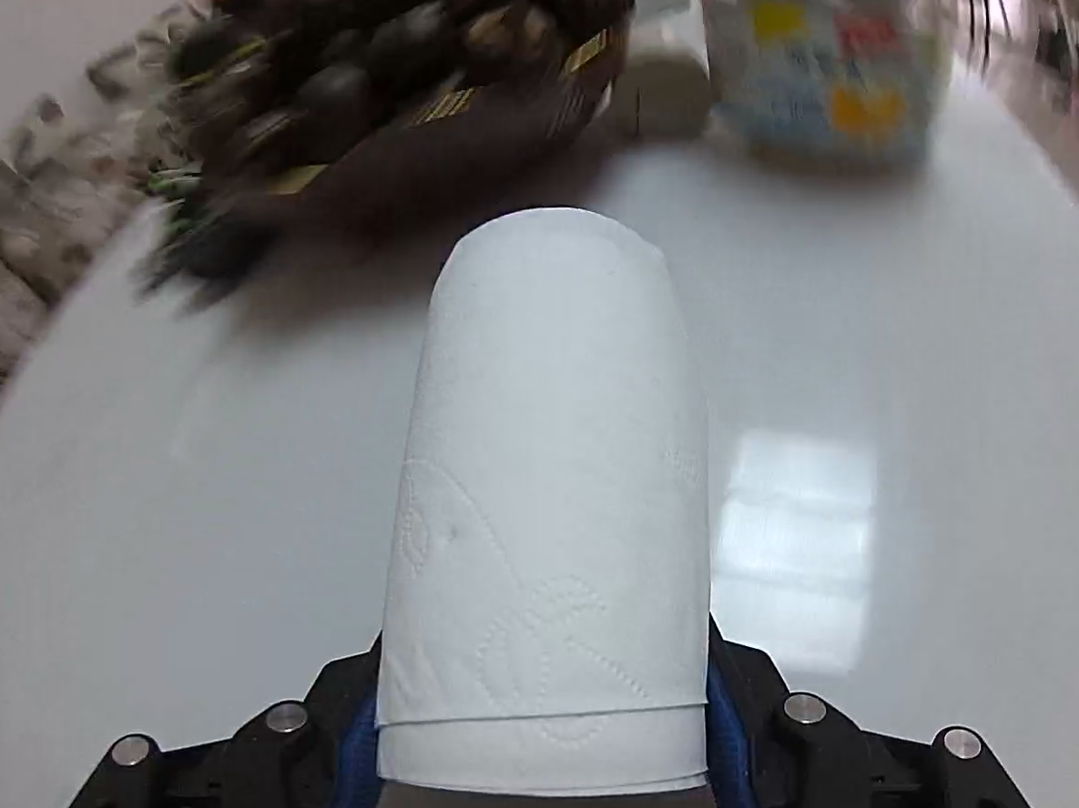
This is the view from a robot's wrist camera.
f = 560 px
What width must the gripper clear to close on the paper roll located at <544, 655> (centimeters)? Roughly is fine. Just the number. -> 6
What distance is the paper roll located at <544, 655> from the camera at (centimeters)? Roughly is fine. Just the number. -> 8
